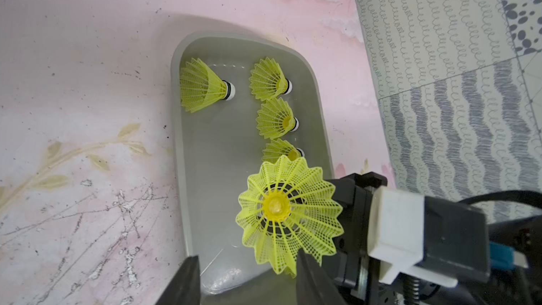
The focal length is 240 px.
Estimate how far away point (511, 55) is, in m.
0.504
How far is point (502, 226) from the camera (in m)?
0.163
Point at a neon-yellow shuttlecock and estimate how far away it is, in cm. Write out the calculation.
Position in the image: (288, 214)
Edge pixels: (243, 230), (333, 201)
Span in the image = √((333 − 243)² + (230 − 201)²) = 95 px
True span ≈ 5.9 cm
Depth = focal length × true span / span in the image = 240 × 5.9 / 95 = 14.9 cm
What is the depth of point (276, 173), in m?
0.154
